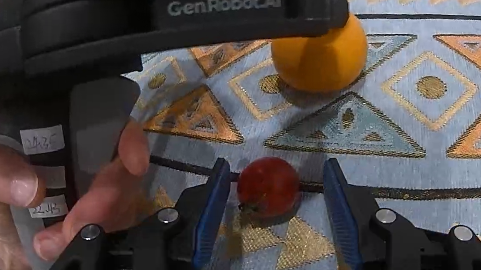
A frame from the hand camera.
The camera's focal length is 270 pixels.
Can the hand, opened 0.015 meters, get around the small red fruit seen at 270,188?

no

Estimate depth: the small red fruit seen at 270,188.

4.3 inches

